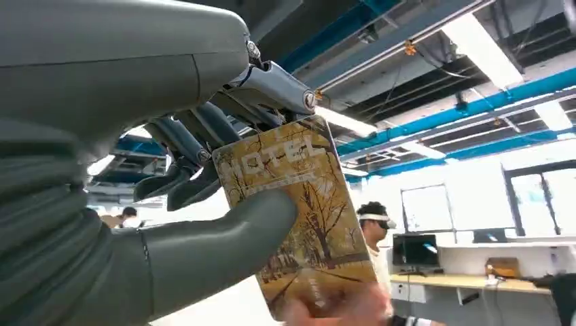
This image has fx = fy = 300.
<question>Report the depth value at the surface at (488,252). (Unit: centimetres) Round it. Don't use digits.</question>
<answer>two hundred thirty-four centimetres</answer>
<question>Report the depth value at the surface at (505,310). (Unit: centimetres) Round it. Don't use digits.</question>
<answer>two hundred six centimetres</answer>
<question>Report the depth value at the surface at (398,297). (Unit: centimetres) Round it. Don't use digits.</question>
<answer>two hundred forty-seven centimetres</answer>
<question>Distance of the surface at (505,310) relative to the surface at (488,252)? (Unit: centimetres) Round it. Don't use digits.</question>
<answer>forty-three centimetres</answer>
